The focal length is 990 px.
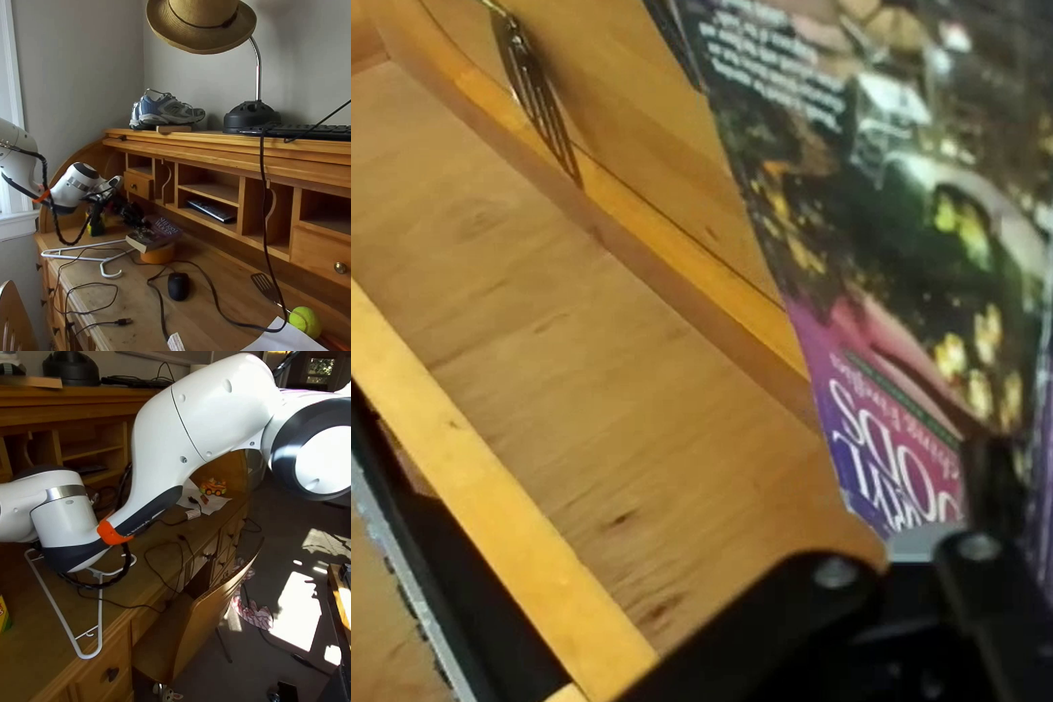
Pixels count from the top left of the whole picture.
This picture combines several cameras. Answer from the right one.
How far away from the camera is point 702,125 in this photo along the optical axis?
0.410 m

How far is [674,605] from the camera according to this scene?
40.1cm

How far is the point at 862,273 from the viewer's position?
0.169m

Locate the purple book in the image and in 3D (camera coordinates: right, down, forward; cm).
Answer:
(907,184), at (2.9, -2.4, 14.0)

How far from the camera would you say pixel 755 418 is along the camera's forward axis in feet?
1.509

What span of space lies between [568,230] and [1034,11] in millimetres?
501

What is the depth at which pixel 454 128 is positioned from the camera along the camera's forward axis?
688 millimetres

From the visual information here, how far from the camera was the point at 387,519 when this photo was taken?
12.40 inches

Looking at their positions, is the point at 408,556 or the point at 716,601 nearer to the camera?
the point at 408,556

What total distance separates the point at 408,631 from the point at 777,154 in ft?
1.047

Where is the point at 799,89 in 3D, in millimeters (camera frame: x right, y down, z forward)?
(15, -39, 151)

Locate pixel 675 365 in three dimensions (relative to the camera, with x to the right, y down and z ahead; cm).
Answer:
(-1.2, 0.7, 49.5)

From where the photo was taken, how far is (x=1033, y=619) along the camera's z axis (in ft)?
0.322

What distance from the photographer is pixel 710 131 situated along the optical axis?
0.406 metres

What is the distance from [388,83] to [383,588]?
41.8cm

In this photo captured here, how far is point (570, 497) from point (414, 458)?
0.163m

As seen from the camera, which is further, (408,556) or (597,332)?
(597,332)

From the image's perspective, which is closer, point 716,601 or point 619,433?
point 716,601
